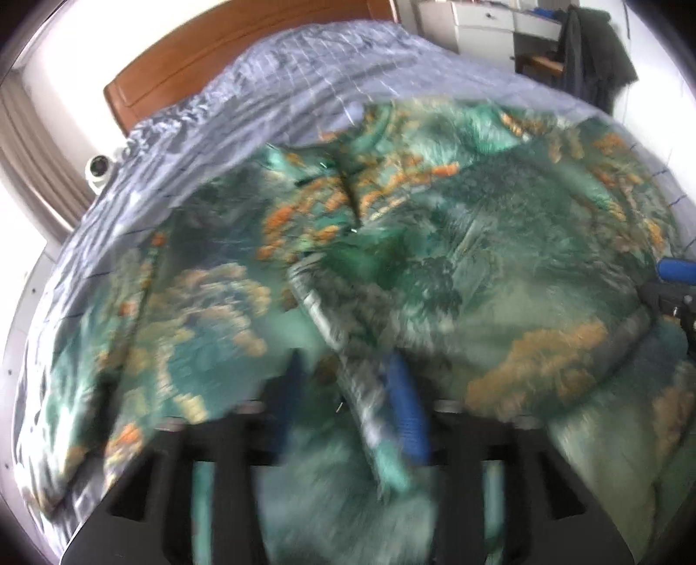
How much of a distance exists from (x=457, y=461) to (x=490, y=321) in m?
0.074

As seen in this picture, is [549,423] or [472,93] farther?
[472,93]

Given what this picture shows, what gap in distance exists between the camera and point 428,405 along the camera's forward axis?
86 mm

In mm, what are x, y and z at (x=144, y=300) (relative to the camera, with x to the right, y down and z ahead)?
(-176, 12, 186)

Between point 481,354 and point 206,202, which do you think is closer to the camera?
point 481,354

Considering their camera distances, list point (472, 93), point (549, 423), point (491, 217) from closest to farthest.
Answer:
point (549, 423), point (491, 217), point (472, 93)

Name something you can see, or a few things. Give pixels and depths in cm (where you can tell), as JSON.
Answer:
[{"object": "large green garment", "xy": [435, 260], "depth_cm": 13.7}, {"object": "wooden headboard", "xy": [226, 57]}]

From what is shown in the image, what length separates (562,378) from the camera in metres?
0.085

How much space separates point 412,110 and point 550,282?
238 mm

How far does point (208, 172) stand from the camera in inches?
13.76

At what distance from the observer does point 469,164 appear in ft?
0.587

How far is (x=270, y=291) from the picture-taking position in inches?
6.58

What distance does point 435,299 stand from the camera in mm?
127

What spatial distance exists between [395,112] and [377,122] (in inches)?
1.02

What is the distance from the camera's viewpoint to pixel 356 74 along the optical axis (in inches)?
20.15

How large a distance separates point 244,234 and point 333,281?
4.40 inches

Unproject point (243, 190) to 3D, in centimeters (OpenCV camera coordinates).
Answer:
(-10.1, -9.7, 24.0)

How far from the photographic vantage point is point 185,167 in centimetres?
41.0
